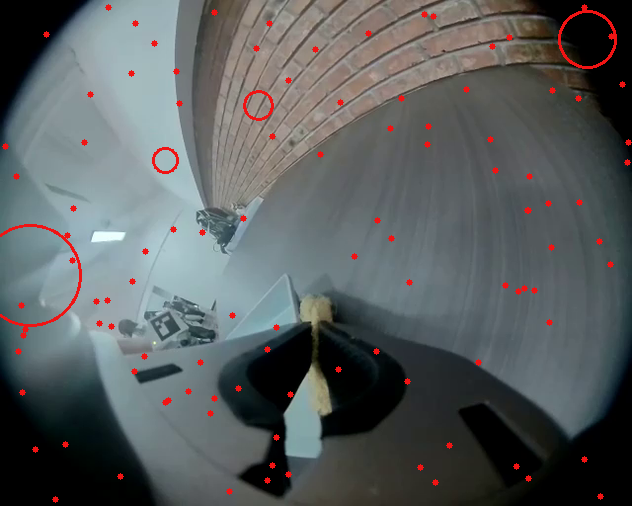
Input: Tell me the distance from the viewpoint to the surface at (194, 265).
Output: Approx. 3437 mm.
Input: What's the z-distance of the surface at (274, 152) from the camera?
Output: Approx. 732 mm.
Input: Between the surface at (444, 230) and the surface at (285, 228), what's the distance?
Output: Approx. 310 mm.
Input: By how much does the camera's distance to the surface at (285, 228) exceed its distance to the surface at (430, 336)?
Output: Approx. 276 mm.
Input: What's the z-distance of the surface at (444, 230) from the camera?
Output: Approx. 101 mm.
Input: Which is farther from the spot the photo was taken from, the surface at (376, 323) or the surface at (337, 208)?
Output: The surface at (337, 208).
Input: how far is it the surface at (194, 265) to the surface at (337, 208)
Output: Approx. 4646 mm.
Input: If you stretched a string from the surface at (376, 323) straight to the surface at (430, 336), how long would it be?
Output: Approx. 43 mm.
